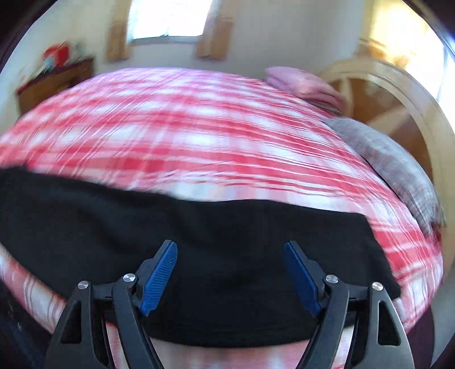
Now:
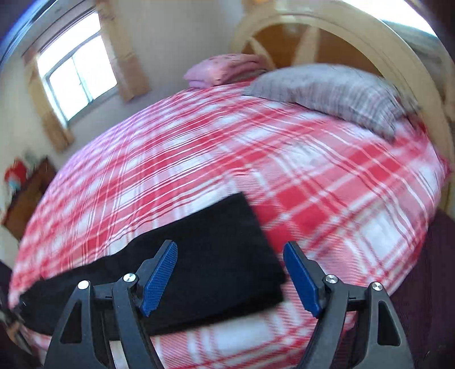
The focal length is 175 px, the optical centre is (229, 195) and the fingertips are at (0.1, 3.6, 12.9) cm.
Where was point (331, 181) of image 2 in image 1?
[402, 242]
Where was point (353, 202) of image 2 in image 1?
[414, 262]
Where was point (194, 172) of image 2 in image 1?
[292, 165]
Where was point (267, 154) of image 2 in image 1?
[359, 192]
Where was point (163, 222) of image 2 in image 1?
[269, 196]
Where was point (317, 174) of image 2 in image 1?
[394, 232]
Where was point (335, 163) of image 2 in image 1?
[402, 230]
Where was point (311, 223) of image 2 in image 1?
[398, 264]
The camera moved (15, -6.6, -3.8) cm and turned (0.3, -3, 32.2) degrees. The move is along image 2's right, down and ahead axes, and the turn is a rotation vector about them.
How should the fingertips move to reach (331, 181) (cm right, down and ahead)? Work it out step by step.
Match in image 1: (402, 242)
Lens distortion: too large to triangulate
Estimated depth ~ 18.6 cm
Right of the camera ~ 12.5 cm
Down from the camera ~ -1.7 cm
Offset = (right, down, depth) - fingertips = (12.5, -1.7, 18.6) - (0.1, 3.6, 12.9) = (12.4, -5.3, 5.7) cm
Between the fingers? no
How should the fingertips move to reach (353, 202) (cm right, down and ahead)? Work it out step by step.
Match in image 1: (414, 262)
Lens distortion: too large to triangulate
Estimated depth ~ 15.1 cm
Right of the camera ~ 13.1 cm
Down from the camera ~ 0.8 cm
Offset = (right, down, depth) - fingertips = (13.1, 0.8, 15.1) - (0.1, 3.6, 12.9) = (13.0, -2.8, 2.2) cm
Between the fingers? no
